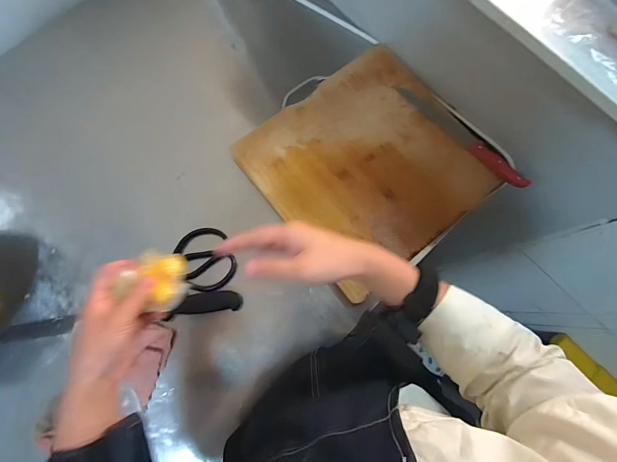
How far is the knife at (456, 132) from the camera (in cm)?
61.1
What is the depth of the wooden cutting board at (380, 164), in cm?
60.3
